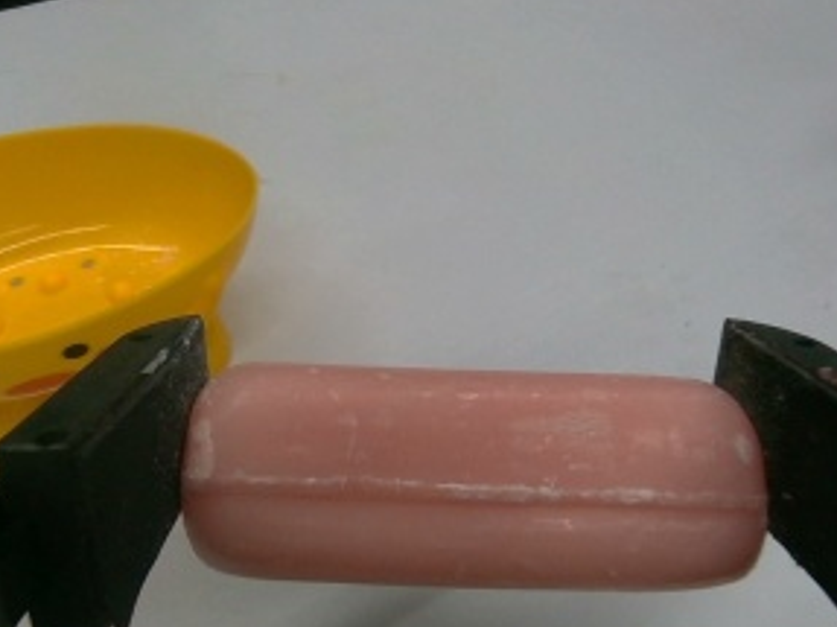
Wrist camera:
What width must the gripper clear to close on the pink soap bar? Reply in plain English.
The real-world width of the pink soap bar is close to 2.7 cm.
Tell me the actual length of the pink soap bar. Reply in plain English.
Measured end to end, the pink soap bar is approximately 7.2 cm.
